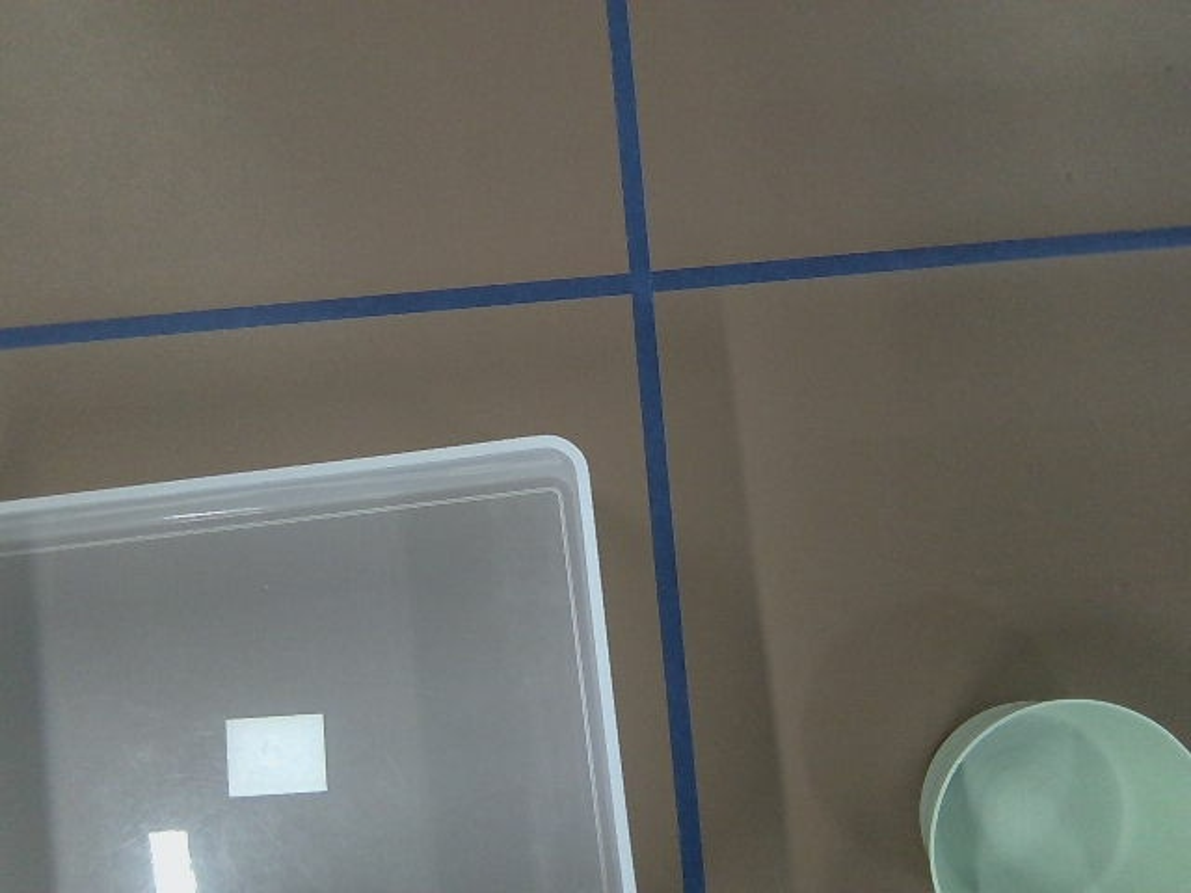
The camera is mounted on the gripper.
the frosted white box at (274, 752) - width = 1.8 in
